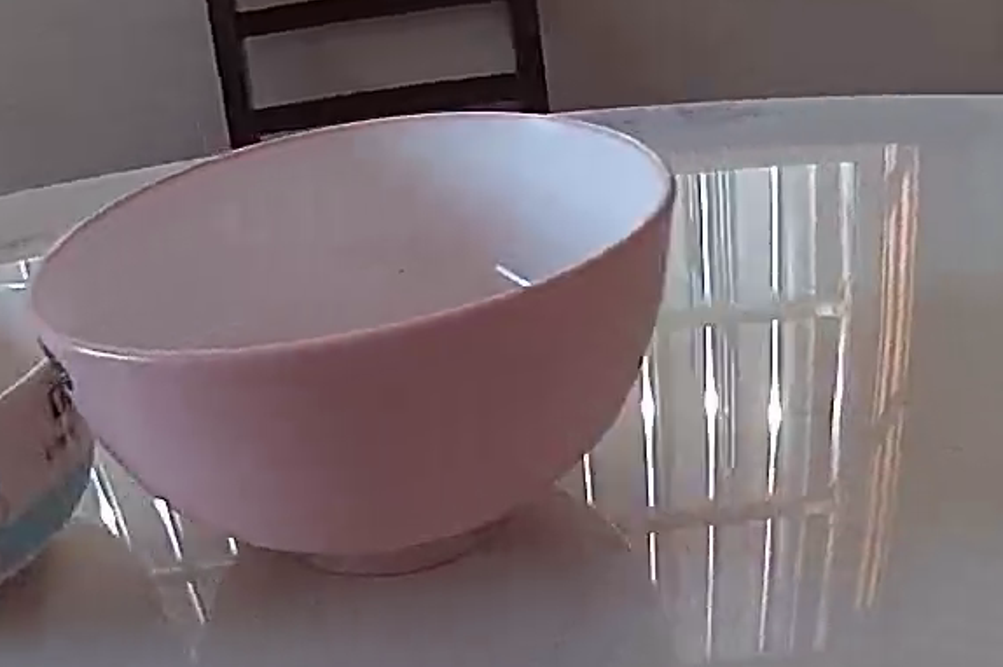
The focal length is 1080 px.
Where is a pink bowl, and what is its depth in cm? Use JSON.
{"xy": [352, 339], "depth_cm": 18.2}
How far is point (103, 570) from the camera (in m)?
0.282
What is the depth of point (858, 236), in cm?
39.9
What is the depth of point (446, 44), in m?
1.107
